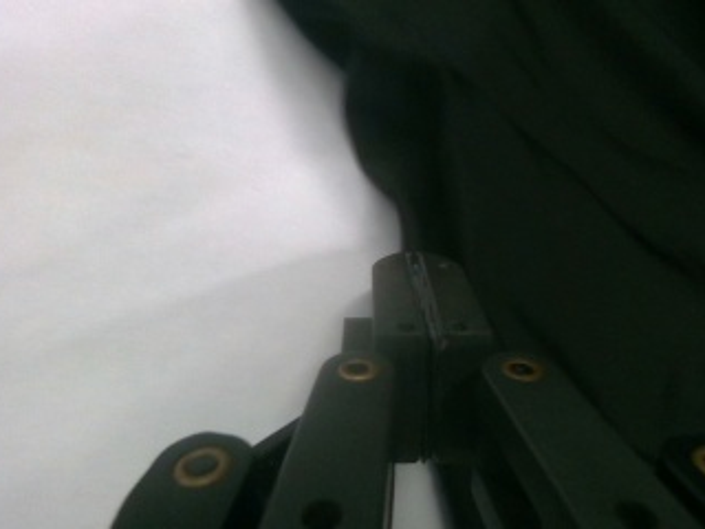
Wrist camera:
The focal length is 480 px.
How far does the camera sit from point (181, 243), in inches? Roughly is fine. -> I'd estimate 4in.
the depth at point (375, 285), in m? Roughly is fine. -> 0.09m from the camera.
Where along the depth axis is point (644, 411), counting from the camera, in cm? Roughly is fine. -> About 11cm.
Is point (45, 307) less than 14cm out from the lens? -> yes
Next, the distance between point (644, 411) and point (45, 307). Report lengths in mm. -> Around 136mm.
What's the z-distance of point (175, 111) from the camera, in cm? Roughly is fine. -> Around 12cm.
